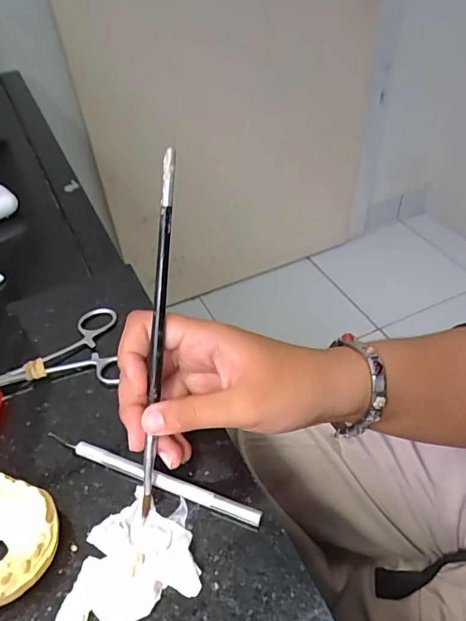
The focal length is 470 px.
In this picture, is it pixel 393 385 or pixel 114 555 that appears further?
pixel 393 385

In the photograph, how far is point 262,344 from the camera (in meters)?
0.250

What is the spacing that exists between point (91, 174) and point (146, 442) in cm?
106.6

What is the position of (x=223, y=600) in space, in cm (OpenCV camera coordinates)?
(-0.4, 13.8, 21.7)

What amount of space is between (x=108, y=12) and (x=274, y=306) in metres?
0.870

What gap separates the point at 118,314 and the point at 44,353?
60 mm

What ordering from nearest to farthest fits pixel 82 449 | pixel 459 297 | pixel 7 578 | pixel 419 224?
1. pixel 7 578
2. pixel 82 449
3. pixel 459 297
4. pixel 419 224

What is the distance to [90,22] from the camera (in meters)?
0.902

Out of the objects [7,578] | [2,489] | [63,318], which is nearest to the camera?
[7,578]

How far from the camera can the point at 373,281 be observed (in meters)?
1.507

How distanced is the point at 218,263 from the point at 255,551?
4.253 feet

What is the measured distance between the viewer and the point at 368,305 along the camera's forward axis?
142.8 centimetres

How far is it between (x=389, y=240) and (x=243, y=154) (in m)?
0.589

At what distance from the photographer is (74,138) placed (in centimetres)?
111.5

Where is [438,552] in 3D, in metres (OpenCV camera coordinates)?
(0.174, 0.205, 0.389)

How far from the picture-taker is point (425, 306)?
1.452m

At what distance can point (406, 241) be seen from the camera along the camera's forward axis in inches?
63.69

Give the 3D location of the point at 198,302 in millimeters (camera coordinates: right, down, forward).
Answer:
(-105, -22, 1442)

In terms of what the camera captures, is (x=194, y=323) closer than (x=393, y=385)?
Yes

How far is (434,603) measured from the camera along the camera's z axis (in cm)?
37.7

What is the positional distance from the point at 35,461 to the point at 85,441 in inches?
1.28

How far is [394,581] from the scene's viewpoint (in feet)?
1.305

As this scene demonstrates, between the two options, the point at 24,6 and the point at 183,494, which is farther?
the point at 24,6
